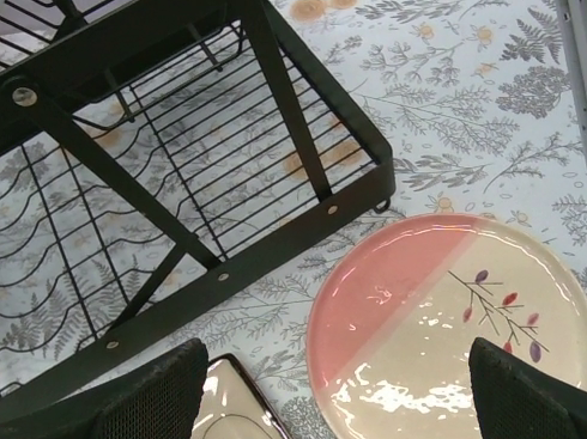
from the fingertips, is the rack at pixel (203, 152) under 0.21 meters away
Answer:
No.
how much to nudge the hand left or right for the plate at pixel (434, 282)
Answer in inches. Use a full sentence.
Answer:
For the fingers to line up with the plate at pixel (434, 282), the hand should shift 2.9 inches right.
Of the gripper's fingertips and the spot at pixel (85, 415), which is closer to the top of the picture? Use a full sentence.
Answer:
The gripper's fingertips are closer to the top edge than the spot at pixel (85, 415).
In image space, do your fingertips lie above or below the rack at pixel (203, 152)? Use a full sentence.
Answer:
In the photo, the fingertips are below the rack at pixel (203, 152).
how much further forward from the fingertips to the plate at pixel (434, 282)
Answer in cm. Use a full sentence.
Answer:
To be level with the plate at pixel (434, 282), the gripper must still advance 15.9 centimeters.
